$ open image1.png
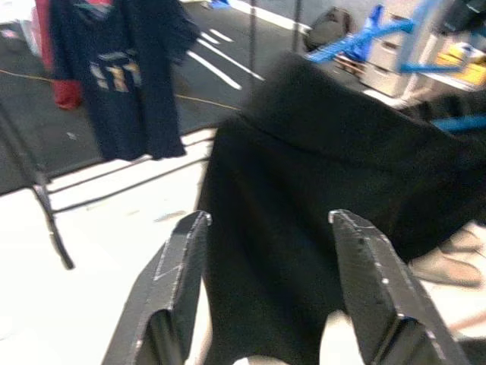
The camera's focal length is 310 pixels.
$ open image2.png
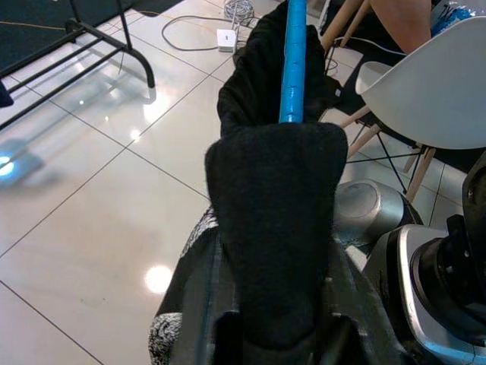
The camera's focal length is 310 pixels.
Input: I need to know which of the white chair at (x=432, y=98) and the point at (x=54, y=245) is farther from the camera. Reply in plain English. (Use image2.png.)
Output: Between the white chair at (x=432, y=98) and the point at (x=54, y=245), the greater distance from the camera belongs to the point at (x=54, y=245).
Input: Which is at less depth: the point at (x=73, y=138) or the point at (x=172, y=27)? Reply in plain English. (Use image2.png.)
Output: Of the point at (x=73, y=138) and the point at (x=172, y=27), the one in front from the camera's view is the point at (x=73, y=138).
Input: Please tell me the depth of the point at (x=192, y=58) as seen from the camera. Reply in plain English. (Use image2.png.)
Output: The scene depth at the point at (x=192, y=58) is 1424mm.
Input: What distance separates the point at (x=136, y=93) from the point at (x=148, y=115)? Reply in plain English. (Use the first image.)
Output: The Euclidean distance from the point at (x=136, y=93) to the point at (x=148, y=115) measures 68mm.
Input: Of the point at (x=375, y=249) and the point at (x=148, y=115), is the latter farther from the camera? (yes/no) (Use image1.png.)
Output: yes
